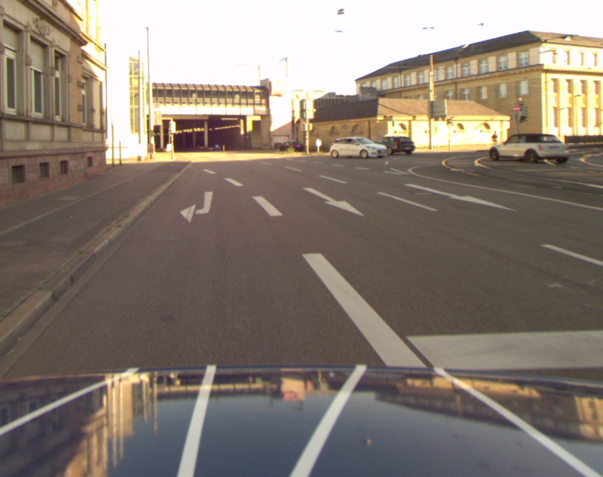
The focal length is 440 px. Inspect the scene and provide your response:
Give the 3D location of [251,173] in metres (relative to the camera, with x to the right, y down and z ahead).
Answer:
(-2.33, -2.90, 19.98)

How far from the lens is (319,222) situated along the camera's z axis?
895cm

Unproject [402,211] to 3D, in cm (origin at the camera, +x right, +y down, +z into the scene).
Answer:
(201, -62, 1000)

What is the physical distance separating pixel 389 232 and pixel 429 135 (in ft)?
156

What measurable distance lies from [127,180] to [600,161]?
23.9m

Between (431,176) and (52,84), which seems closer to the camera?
(52,84)

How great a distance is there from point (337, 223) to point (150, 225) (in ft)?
12.0

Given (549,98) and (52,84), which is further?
(549,98)

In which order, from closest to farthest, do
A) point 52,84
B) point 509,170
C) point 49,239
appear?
point 49,239
point 52,84
point 509,170

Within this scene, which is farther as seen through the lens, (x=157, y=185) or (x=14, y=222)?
(x=157, y=185)

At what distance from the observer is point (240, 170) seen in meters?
22.0

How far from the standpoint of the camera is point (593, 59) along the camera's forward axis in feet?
216

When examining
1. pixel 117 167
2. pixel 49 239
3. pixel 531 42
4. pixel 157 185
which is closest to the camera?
pixel 49 239

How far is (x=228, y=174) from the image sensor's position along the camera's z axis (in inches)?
798

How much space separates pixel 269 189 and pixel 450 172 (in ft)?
27.0

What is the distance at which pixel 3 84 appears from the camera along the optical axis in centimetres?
884

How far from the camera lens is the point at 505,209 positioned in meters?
10.4

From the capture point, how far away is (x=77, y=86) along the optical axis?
13494mm

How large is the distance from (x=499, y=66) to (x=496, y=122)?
42.9 feet

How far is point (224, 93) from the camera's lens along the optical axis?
2633 inches

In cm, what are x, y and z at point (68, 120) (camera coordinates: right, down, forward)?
(-755, -367, 1282)

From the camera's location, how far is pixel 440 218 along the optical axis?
9384mm

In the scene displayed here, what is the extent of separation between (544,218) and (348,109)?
154ft
